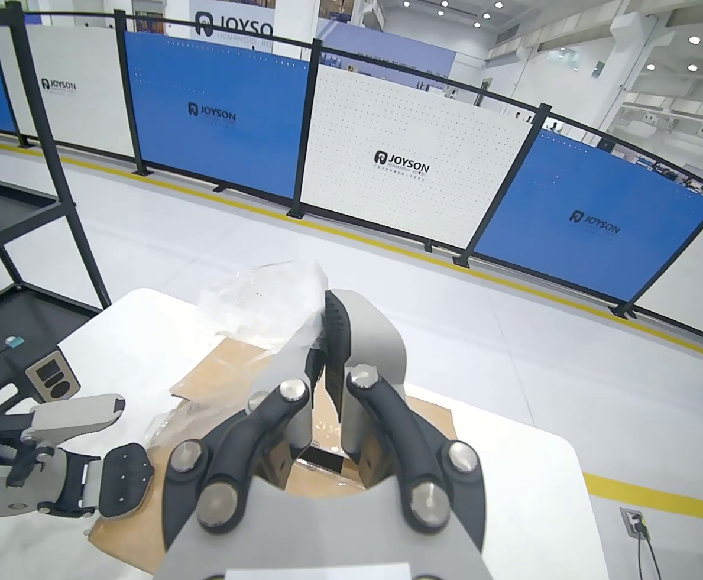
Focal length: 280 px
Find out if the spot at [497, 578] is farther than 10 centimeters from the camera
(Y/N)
Y

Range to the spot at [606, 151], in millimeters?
It's 1853 millimeters away.

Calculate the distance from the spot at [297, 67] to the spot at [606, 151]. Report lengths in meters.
Roughly 2.076 meters.

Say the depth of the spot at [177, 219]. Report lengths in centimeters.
182.1 centimeters or so.

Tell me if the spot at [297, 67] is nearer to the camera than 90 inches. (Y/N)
Y

